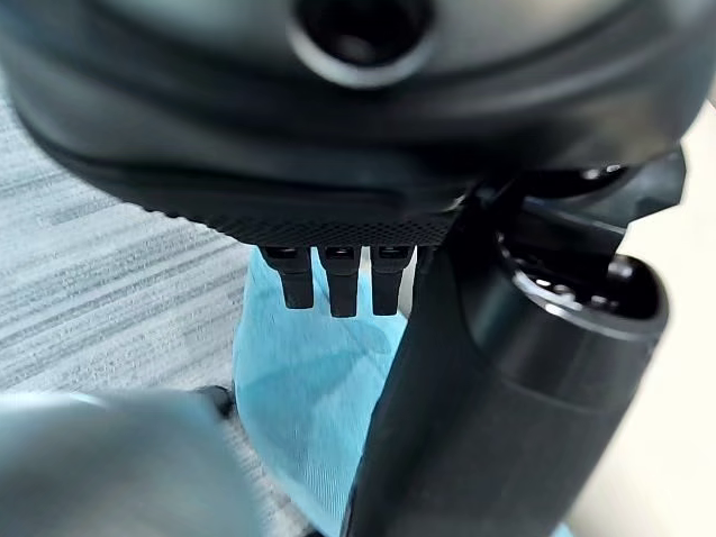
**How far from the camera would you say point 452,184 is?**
6.0 centimetres

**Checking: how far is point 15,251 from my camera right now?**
60.2 centimetres

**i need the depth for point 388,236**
8.0 centimetres

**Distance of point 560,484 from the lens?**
6.0 centimetres

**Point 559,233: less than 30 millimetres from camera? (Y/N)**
N

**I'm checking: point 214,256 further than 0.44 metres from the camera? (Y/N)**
Y

